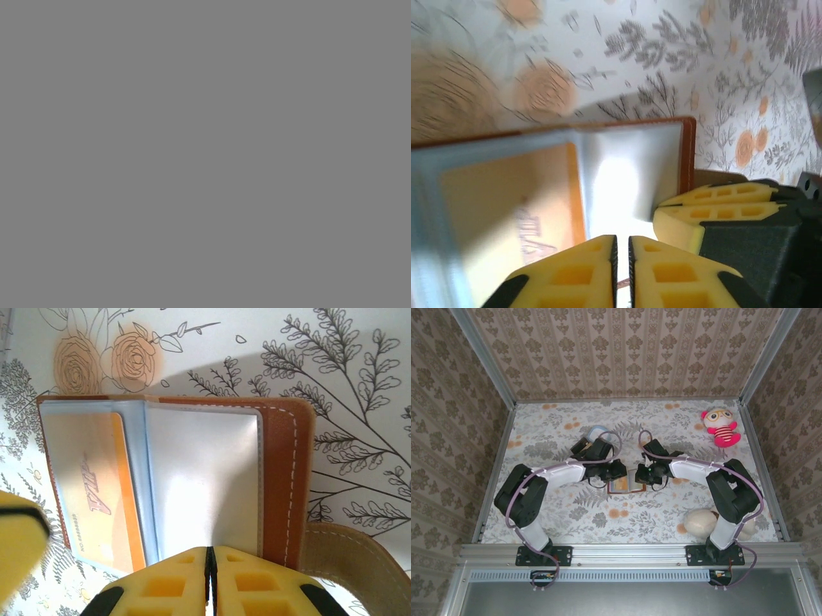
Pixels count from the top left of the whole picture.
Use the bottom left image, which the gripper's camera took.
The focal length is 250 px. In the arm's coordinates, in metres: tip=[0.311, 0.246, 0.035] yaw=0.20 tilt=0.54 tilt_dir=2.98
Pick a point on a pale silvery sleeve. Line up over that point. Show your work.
Pale silvery sleeve: pixel (199, 481)
Where the gripper would land: (217, 549)
Offset right in the picture ≈ -0.008 m
Offset up in the picture ≈ 0.026 m
Picture right, in the arm's axes = (cos(yaw), sin(yaw)) = (cos(0.20), sin(0.20)) = (0.980, 0.199)
Picture up, in the arm's axes = (-sin(yaw), cos(yaw)) = (-0.199, 0.980)
Move = offset right * picture right + offset up * picture up = -0.008 * (0.980, 0.199) + 0.026 * (-0.199, 0.980) = (-0.013, 0.024) m
Goal = tip + move = (0.311, 0.246) + (-0.013, 0.024) = (0.298, 0.270) m
Length of the move = sqrt((-0.013)^2 + 0.024^2) = 0.027 m
Lined up before moving (within 0.02 m)? 0.027 >= 0.02, so no
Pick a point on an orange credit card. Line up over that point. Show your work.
Orange credit card: pixel (90, 494)
Where the gripper would land: (217, 549)
Offset right in the picture ≈ -0.081 m
Offset up in the picture ≈ 0.006 m
Picture right, in the arm's axes = (cos(yaw), sin(yaw)) = (cos(0.20), sin(0.20)) = (0.980, 0.199)
Picture up, in the arm's axes = (-sin(yaw), cos(yaw)) = (-0.199, 0.980)
Move = offset right * picture right + offset up * picture up = -0.081 * (0.980, 0.199) + 0.006 * (-0.199, 0.980) = (-0.081, -0.010) m
Goal = tip + move = (0.311, 0.246) + (-0.081, -0.010) = (0.230, 0.236) m
Length of the move = sqrt((-0.081)^2 + (-0.010)^2) = 0.082 m
Lined up before moving (within 0.02 m)? 0.082 >= 0.02, so no
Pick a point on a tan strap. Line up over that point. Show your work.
Tan strap: pixel (353, 558)
Where the gripper would land: (217, 549)
Offset right in the picture ≈ 0.047 m
Offset up in the picture ≈ 0.001 m
Picture right, in the arm's axes = (cos(yaw), sin(yaw)) = (cos(0.20), sin(0.20)) = (0.980, 0.199)
Picture up, in the arm's axes = (-sin(yaw), cos(yaw)) = (-0.199, 0.980)
Move = offset right * picture right + offset up * picture up = 0.047 * (0.980, 0.199) + 0.001 * (-0.199, 0.980) = (0.046, 0.010) m
Goal = tip + move = (0.311, 0.246) + (0.046, 0.010) = (0.357, 0.256) m
Length of the move = sqrt(0.046^2 + 0.010^2) = 0.047 m
Lined up before moving (within 0.02 m)? 0.047 >= 0.02, so no
